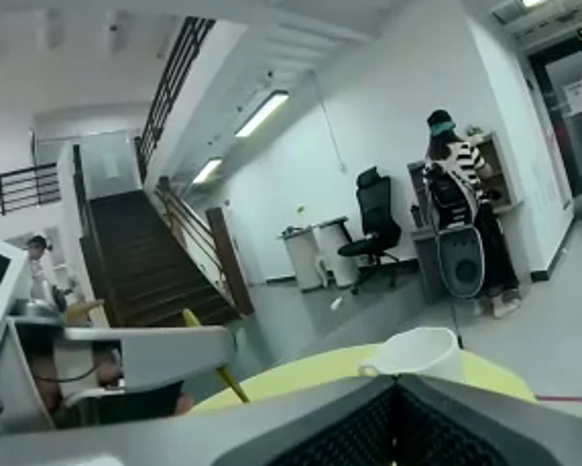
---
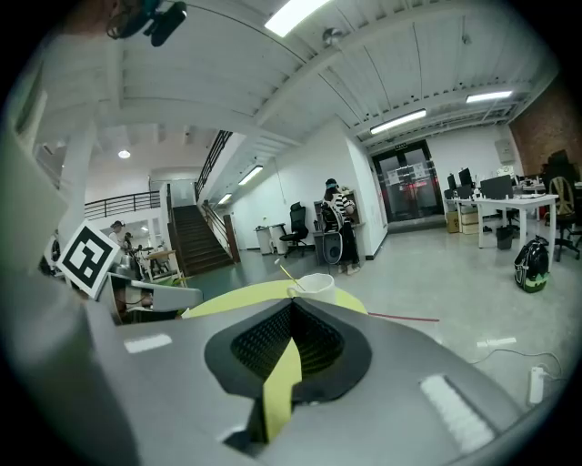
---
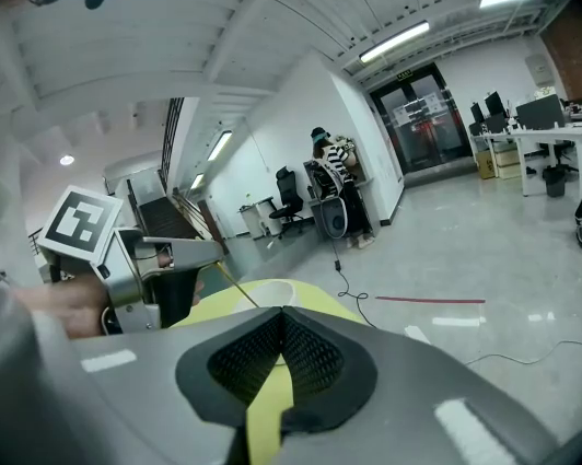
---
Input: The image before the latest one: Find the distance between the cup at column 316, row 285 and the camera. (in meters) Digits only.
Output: 0.34
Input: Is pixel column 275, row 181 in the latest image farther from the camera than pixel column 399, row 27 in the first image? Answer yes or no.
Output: Yes.
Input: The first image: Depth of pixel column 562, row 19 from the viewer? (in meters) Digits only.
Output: 2.21
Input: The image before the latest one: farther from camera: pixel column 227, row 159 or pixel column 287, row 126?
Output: pixel column 227, row 159
